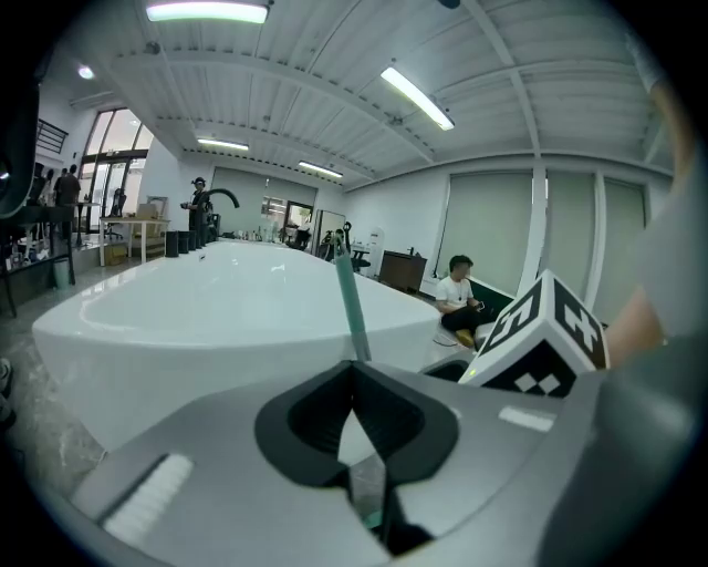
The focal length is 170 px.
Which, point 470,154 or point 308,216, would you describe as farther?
point 308,216

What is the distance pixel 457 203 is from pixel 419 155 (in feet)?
4.108

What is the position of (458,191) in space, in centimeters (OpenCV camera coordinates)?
(197.3, -171.1, 254.2)

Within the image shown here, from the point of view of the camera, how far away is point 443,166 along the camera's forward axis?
8.739 ft

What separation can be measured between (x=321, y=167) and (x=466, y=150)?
309.4 cm

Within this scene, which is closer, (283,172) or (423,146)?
(423,146)

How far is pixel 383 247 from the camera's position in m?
4.037

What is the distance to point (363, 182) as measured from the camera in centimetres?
440.7

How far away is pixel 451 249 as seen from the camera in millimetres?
2732

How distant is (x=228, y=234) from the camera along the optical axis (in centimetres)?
412.1

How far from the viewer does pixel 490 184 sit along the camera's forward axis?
206.5 centimetres

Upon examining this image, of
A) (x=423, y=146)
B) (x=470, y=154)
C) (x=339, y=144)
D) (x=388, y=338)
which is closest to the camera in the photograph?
(x=388, y=338)

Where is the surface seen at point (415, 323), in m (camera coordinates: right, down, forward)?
(0.113, 0.071, 0.281)

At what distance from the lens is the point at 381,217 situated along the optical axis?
13.369 feet

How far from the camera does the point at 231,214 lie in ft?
13.142

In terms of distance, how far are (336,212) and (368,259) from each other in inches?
91.23

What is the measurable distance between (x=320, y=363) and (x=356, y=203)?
212.18 inches

